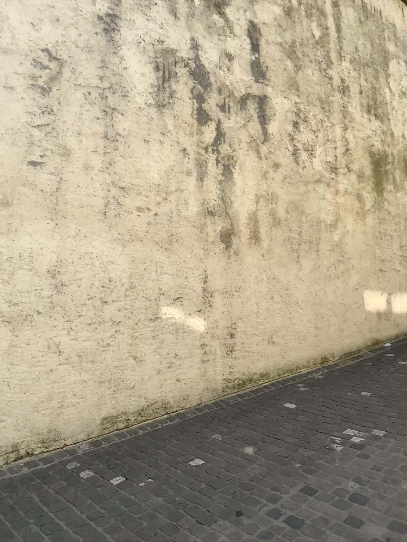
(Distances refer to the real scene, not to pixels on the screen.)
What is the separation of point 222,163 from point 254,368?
2.24 m

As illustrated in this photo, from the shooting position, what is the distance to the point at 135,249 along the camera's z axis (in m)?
4.07

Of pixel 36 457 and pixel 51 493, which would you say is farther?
pixel 36 457

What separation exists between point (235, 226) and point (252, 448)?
2337 millimetres

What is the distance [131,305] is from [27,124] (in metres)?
1.68

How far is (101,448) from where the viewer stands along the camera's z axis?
343 centimetres

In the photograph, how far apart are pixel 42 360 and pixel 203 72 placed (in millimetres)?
3352

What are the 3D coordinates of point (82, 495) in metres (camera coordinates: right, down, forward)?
(-0.75, 1.39, 2.79)

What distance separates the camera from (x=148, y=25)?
441 cm

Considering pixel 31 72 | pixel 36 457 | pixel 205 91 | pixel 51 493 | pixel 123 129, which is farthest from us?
pixel 205 91

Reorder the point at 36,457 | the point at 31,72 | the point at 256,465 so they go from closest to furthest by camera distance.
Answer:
1. the point at 256,465
2. the point at 36,457
3. the point at 31,72

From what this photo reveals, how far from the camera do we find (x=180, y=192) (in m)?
4.44

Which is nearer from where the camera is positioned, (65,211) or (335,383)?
(65,211)

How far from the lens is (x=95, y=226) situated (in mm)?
3828

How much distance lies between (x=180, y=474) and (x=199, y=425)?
0.82m

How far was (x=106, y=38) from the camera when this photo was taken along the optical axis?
4.07 metres

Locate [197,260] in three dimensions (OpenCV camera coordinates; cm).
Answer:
(-7, -9, 450)

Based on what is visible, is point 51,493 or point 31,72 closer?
point 51,493

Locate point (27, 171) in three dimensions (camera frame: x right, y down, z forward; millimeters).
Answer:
(-1371, -760, 3512)

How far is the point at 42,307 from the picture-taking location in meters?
3.48

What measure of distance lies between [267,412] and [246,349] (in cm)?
88

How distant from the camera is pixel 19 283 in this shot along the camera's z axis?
133 inches

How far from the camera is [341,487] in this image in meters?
2.80
